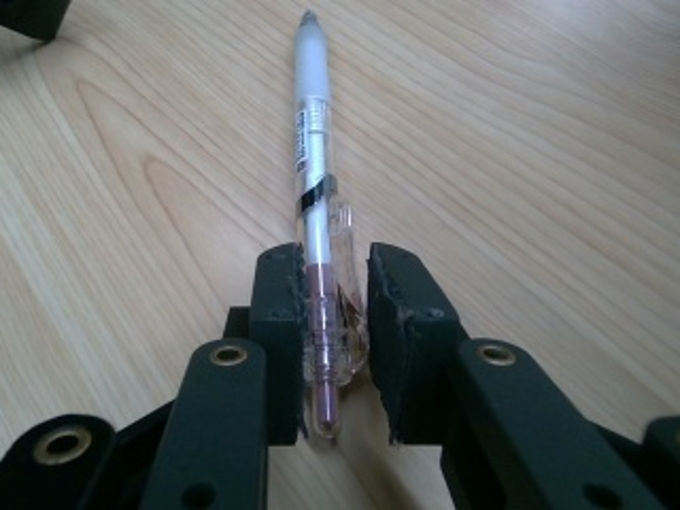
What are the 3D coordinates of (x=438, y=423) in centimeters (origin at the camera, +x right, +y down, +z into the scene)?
(1.6, 2.7, 7.7)

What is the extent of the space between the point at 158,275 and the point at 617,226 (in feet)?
0.41

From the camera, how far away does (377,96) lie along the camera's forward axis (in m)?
0.16

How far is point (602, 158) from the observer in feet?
0.48

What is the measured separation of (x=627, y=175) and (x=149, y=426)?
0.14 metres

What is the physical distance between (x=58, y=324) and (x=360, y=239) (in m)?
0.08

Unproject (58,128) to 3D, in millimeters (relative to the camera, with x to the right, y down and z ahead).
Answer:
(-93, -42, 144)

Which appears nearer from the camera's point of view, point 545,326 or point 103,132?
point 545,326

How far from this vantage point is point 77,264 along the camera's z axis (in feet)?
0.39

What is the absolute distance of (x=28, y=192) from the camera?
0.426 feet

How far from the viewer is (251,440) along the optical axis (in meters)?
0.05

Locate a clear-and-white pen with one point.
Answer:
(311,117)

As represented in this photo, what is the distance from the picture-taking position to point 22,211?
126mm

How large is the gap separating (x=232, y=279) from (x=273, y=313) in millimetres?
50

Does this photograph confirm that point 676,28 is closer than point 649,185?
No

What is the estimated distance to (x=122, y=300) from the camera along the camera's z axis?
0.11m

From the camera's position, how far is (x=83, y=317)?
11.0 cm

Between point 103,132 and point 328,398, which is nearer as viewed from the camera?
point 328,398
